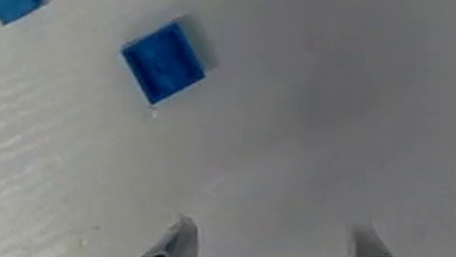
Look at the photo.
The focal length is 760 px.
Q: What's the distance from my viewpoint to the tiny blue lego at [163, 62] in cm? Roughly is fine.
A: 19cm, roughly.
